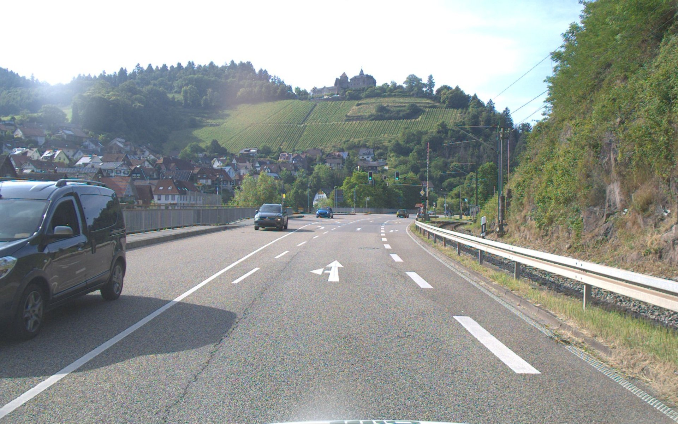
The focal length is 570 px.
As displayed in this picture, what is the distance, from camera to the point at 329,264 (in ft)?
52.5

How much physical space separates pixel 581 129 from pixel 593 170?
2.96 metres

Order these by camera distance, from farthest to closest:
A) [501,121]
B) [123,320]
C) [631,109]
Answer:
[501,121], [631,109], [123,320]

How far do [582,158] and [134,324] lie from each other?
23.4 m

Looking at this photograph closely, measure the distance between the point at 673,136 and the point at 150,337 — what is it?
62.6 feet

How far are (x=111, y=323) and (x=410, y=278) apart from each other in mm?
7190

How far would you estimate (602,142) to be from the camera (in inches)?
945

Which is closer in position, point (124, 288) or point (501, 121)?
point (124, 288)

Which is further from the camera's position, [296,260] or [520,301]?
[296,260]

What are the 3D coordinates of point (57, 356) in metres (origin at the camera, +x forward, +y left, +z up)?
(5.84, 2.94, -1.44)

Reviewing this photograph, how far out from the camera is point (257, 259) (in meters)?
17.2

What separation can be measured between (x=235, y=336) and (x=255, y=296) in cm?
321

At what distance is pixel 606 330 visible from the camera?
22.4 ft

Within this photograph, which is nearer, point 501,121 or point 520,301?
point 520,301

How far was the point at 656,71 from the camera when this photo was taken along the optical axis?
2124cm

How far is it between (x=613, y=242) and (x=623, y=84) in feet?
22.9

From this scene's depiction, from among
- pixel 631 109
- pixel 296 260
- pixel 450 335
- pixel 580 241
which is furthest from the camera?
pixel 580 241

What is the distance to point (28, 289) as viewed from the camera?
682 cm

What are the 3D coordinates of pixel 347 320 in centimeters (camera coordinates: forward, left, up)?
(809, -5, -151)

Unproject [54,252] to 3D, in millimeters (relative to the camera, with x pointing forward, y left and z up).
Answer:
(7174, 3653, -532)

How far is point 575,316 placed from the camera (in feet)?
25.3

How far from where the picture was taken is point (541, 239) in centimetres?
3078

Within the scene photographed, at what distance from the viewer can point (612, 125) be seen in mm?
23524
